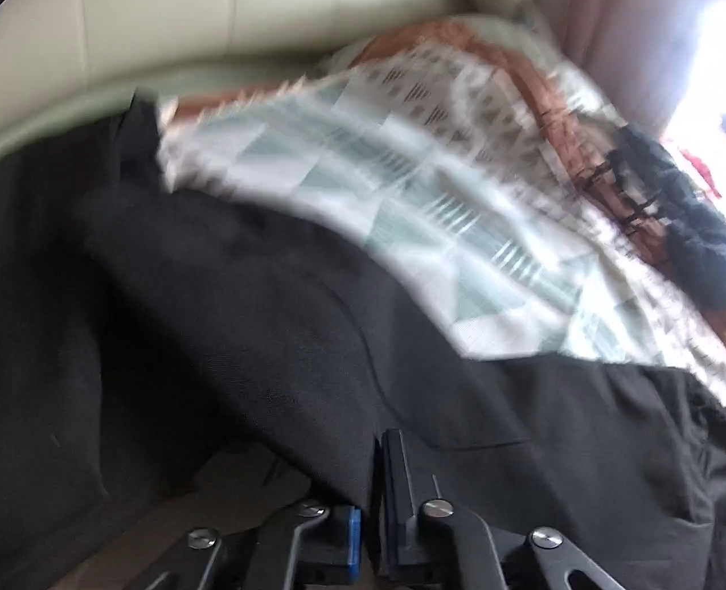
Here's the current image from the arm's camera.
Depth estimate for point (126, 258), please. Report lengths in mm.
92

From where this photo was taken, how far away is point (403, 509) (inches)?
2.8

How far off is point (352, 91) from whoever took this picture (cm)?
43.9

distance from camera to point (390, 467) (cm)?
9.1

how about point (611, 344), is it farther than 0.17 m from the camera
Yes.

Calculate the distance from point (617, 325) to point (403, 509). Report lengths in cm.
34.8

